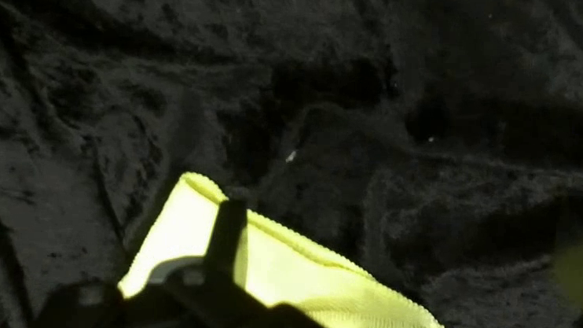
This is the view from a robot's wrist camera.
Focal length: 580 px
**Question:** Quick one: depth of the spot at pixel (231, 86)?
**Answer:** About 24.0 cm

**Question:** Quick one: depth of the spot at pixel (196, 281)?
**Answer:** About 11.5 cm

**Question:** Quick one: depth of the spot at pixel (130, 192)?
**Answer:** About 26.5 cm

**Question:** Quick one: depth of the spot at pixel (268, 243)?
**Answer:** About 25.4 cm

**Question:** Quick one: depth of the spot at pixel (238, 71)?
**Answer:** About 23.6 cm

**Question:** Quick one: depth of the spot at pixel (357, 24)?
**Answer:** About 23.4 cm

